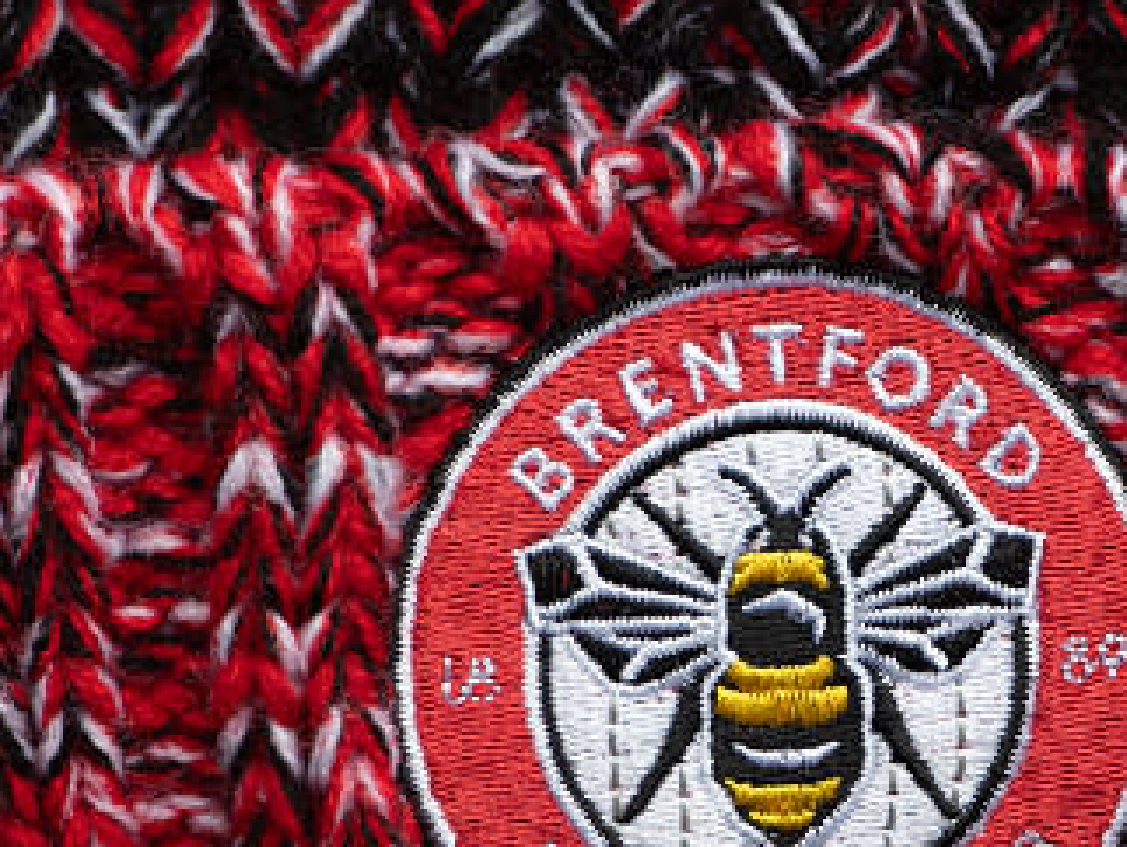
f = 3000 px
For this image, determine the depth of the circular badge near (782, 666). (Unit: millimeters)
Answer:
225 millimeters, roughly.
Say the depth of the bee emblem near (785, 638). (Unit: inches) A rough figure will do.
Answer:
9 inches.
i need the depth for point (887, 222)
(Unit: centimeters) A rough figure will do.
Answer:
About 22 centimeters.
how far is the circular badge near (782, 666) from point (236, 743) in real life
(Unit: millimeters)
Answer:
Looks like 41 millimeters.
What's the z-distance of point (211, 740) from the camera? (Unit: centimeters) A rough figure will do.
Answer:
Point (211, 740) sits about 23 centimeters away.
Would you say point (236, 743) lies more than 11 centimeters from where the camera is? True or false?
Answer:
True.
